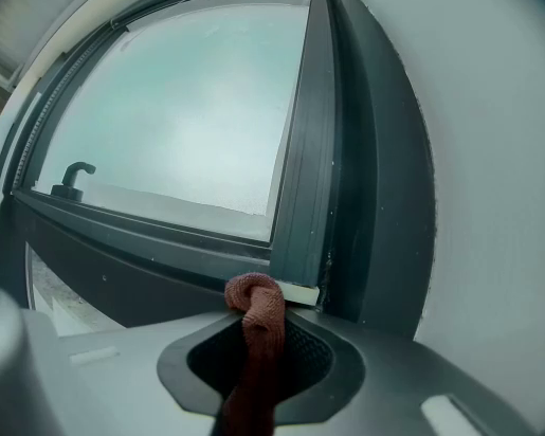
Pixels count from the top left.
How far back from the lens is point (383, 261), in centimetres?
approx. 6.5 centimetres
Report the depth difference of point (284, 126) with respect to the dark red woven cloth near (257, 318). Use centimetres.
approx. 12.6 centimetres
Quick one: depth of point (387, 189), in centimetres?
approx. 7.0 centimetres
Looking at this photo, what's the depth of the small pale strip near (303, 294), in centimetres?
approx. 8.5 centimetres
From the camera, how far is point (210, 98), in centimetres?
approx. 21.2 centimetres
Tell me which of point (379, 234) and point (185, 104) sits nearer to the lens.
point (379, 234)
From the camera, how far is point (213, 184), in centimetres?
approx. 19.1 centimetres
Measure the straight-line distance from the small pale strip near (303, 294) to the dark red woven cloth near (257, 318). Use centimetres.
approx. 2.9 centimetres
